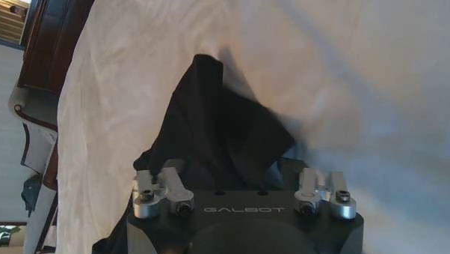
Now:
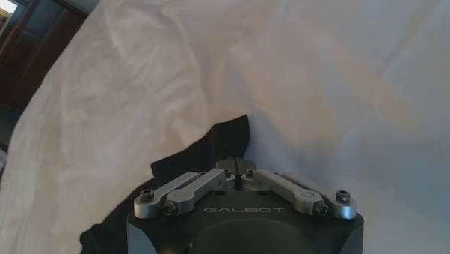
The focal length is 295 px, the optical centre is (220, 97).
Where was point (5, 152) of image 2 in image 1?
[55, 130]
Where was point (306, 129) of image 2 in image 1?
out of view
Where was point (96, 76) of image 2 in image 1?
[120, 30]
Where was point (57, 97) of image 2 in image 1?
[88, 62]
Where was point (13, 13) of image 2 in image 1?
[32, 2]
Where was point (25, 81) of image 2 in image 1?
[57, 63]
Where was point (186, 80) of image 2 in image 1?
[206, 0]
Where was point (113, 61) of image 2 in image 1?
[132, 10]
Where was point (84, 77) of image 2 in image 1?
[109, 36]
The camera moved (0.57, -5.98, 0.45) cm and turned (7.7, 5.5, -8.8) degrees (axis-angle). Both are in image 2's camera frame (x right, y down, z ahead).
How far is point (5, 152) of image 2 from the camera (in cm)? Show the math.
In image 1: (55, 130)
Lens distortion: small
Without the rotation = (55, 130) rotated by (-7.7, -5.5, 8.8) degrees = (5, 144)
Disparity in y = 144 - 152 = -8 px, too small to triangulate
Depth by eye ≈ 249.7 cm
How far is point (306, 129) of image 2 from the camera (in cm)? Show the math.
In image 1: out of view, so can't triangulate
Depth by eye ≈ 23.4 cm
